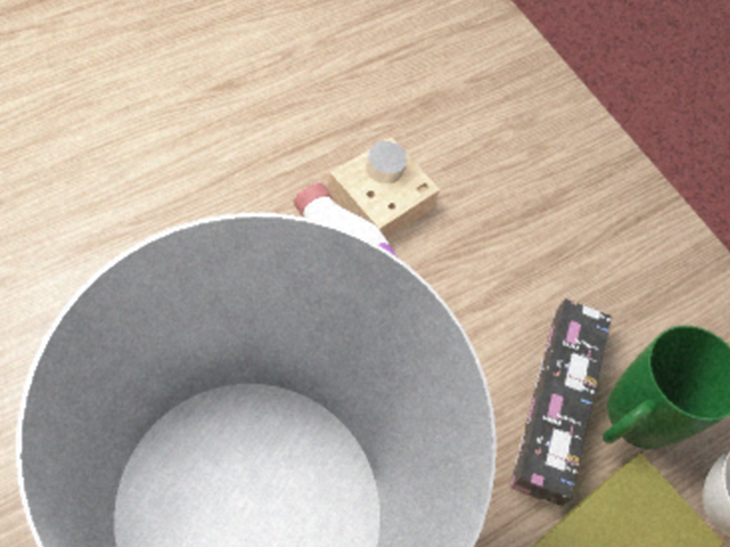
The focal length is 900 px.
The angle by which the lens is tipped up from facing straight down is 28°.
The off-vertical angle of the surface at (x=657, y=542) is 90°.
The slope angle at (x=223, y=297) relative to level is 83°.
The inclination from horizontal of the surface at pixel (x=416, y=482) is 82°.
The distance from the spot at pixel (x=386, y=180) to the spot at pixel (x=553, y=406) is 0.22 meters.
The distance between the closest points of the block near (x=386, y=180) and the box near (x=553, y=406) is 0.14 meters.
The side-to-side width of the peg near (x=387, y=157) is 0.03 meters.
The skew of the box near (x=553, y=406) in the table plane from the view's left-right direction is 71°.
